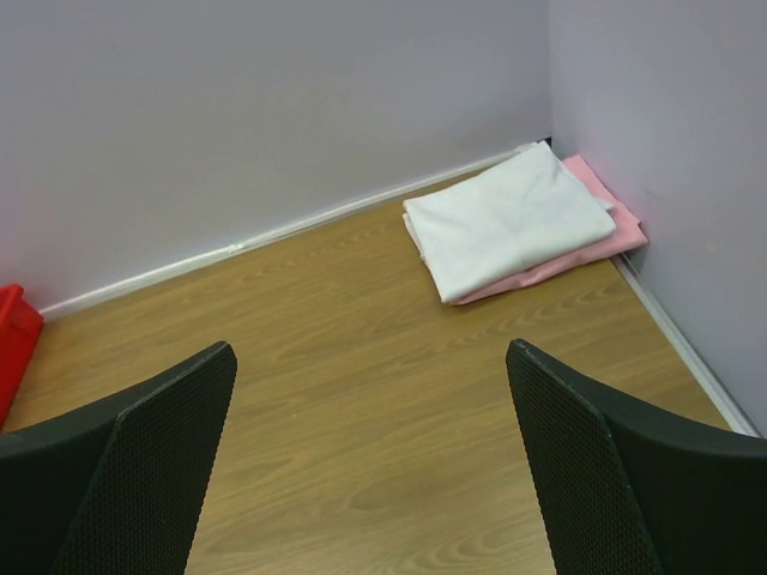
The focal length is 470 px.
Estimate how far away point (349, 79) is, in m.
0.647
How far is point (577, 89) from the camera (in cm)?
62.9
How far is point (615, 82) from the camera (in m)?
0.533
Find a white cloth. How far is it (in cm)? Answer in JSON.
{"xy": [525, 212], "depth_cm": 60.8}
